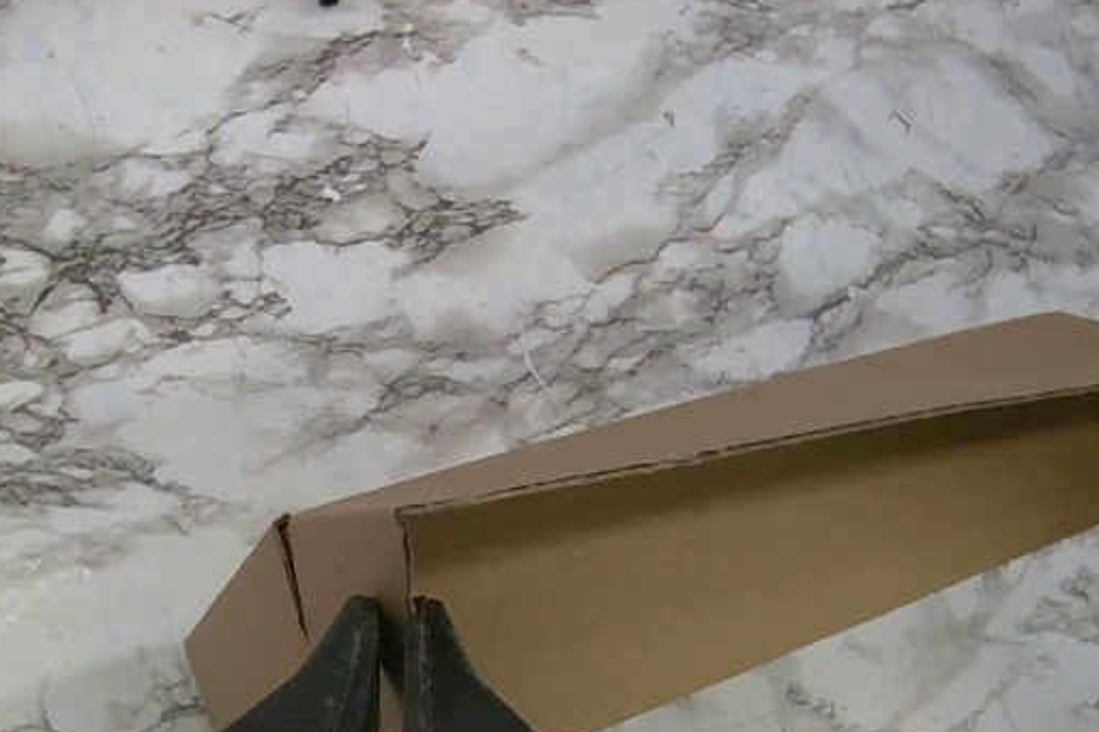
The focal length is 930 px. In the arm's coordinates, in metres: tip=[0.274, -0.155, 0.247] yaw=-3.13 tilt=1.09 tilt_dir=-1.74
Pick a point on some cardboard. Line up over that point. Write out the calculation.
Cardboard: at (653, 550)
Spot straight below the gripper: (232, 655)
Gap right in the picture ≈ 0.069 m
Gap up in the picture ≈ 0.018 m
Picture right, in the arm's axes = (cos(yaw), sin(yaw)) = (cos(-3.13), sin(-3.13)) = (-1.000, -0.012)
Picture up, in the arm's axes = (-sin(yaw), cos(yaw)) = (0.012, -1.000)
Move = gap right · picture right + gap up · picture up = 0.069 · (-1.000, -0.012) + 0.018 · (0.012, -1.000) = (-0.069, -0.019) m
Target = tip + move = (0.274, -0.155) + (-0.069, -0.019) = (0.205, -0.174) m
Length of the move = √((-0.069)² + (-0.019)²) = 0.072 m
Already lined up (within 0.02 m)? 0.072 ≥ 0.02, so no
